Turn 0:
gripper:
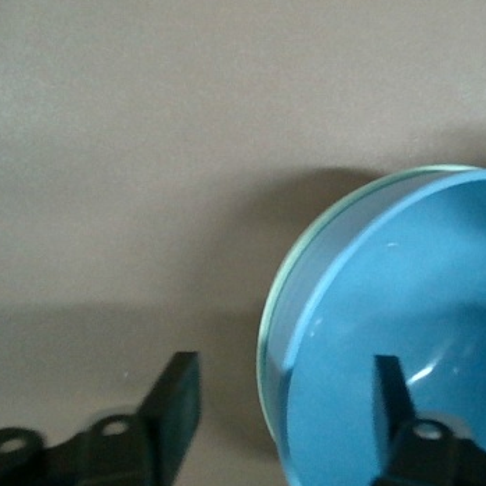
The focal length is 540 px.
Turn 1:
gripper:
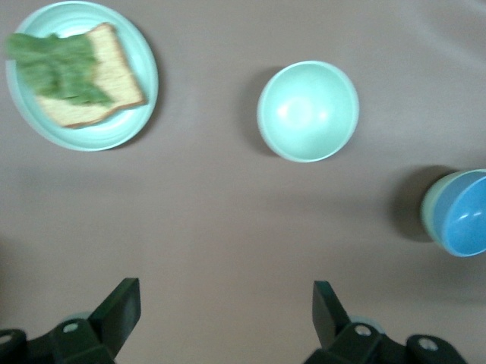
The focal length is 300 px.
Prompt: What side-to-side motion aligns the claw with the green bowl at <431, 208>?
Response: 29.2 cm to the right

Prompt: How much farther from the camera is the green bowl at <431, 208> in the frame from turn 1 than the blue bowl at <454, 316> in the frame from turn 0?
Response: 20.8 cm

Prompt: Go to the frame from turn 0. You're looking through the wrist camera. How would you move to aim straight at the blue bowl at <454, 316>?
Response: 7.0 cm to the right / 0.3 cm up

